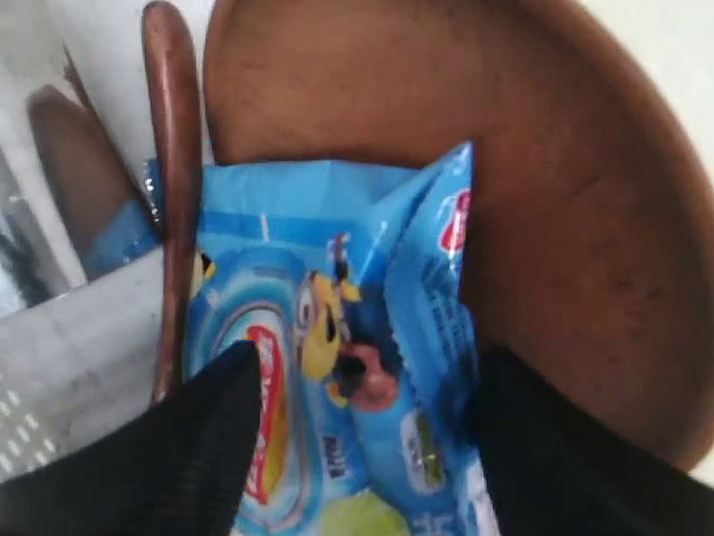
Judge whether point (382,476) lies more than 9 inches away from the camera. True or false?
false
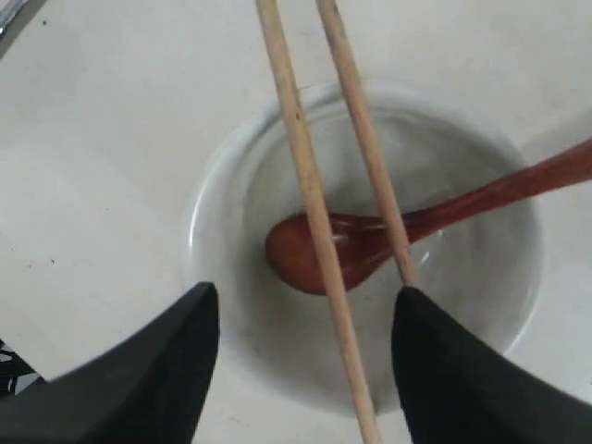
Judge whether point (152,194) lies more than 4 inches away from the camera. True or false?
true
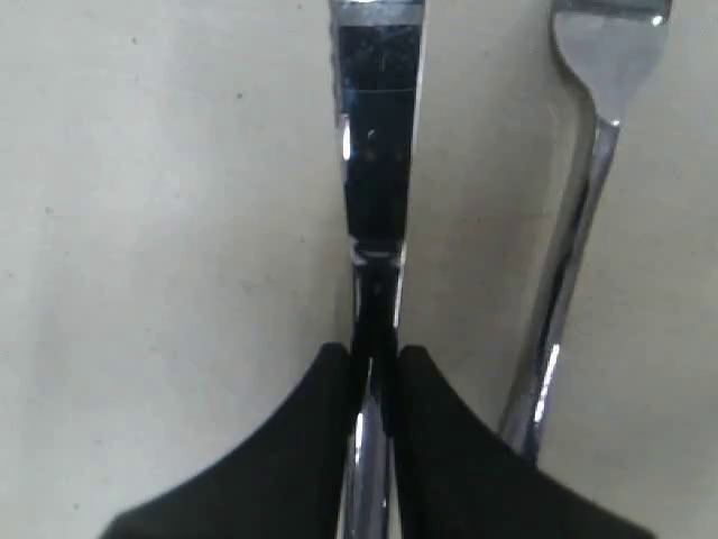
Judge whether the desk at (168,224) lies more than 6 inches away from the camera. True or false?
false
